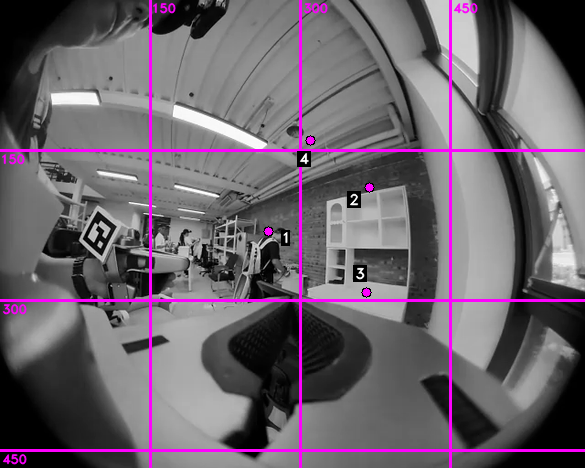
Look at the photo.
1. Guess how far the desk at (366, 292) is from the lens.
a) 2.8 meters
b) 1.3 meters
b
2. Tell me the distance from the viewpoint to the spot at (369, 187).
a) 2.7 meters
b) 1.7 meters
b
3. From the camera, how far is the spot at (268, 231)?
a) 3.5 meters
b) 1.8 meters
a
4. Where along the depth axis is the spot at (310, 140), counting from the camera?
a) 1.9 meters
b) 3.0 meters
a
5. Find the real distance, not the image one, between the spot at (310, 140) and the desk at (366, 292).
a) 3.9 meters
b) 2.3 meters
b
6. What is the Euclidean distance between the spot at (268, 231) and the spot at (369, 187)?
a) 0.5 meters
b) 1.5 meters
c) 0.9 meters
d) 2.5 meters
d
